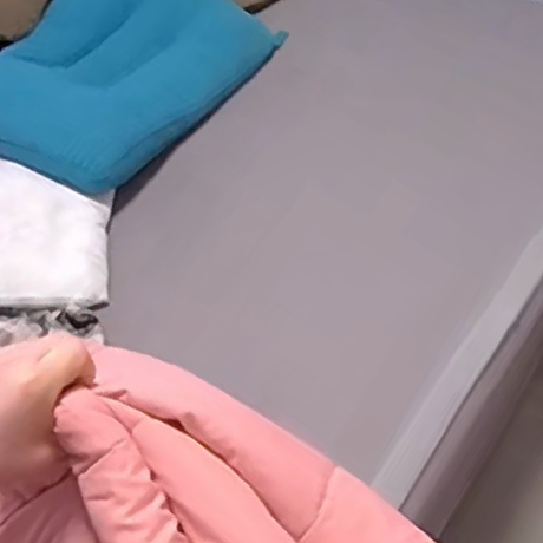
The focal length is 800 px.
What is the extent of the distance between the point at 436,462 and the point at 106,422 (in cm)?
72.4

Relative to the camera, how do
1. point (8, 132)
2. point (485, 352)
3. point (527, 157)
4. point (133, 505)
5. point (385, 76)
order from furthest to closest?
1. point (385, 76)
2. point (527, 157)
3. point (8, 132)
4. point (485, 352)
5. point (133, 505)

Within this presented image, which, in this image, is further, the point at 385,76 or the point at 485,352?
the point at 385,76

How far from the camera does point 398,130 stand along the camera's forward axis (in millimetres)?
1767

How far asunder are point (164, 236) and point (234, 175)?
0.783 feet

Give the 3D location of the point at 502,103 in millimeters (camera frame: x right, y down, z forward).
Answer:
(506, -371, 1779)

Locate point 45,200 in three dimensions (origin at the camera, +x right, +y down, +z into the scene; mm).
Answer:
(-405, -128, 1410)

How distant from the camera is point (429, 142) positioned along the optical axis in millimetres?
1749

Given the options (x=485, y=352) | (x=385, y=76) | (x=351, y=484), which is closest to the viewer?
(x=351, y=484)

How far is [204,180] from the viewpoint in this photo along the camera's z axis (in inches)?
62.45

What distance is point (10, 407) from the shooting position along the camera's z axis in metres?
0.489

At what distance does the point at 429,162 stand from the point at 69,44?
0.781 meters

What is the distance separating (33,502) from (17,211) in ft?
2.949

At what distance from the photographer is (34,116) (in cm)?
151.2

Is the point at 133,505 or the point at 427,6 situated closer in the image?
the point at 133,505

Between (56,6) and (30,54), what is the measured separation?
4.44 inches

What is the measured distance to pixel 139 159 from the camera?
1.479 m

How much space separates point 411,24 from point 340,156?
44.4cm

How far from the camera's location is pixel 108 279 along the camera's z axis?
1.307 metres

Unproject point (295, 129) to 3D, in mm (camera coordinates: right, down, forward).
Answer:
(51, -309, 1732)

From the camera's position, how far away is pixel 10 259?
4.395 feet

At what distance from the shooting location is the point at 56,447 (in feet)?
1.690
